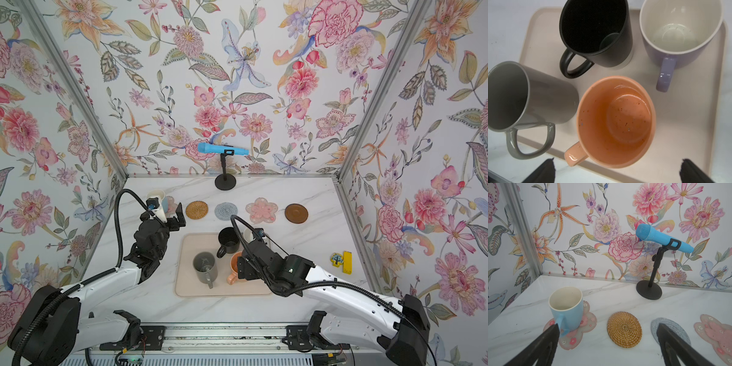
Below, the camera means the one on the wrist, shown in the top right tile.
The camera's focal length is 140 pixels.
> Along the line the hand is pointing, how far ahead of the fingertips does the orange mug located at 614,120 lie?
The approach-axis offset between the TCP and the orange mug located at 614,120 is 0.127 m.
